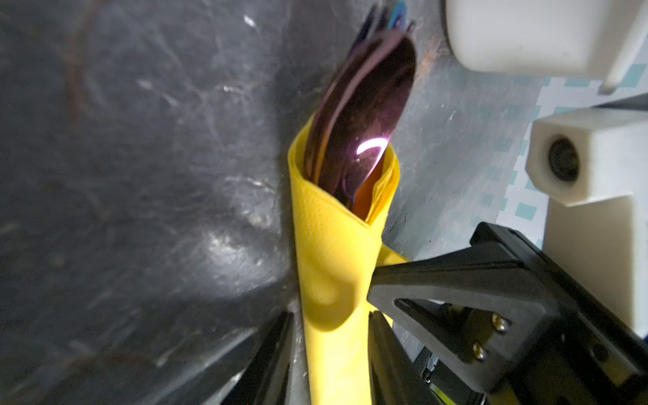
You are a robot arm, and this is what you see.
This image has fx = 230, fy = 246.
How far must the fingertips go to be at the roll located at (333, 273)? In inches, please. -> 1.0
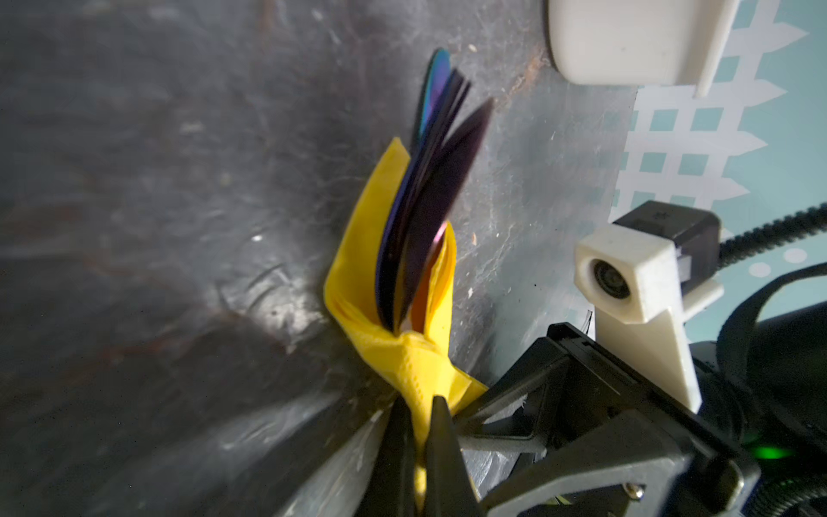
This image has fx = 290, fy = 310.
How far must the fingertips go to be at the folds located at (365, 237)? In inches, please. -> 2.3
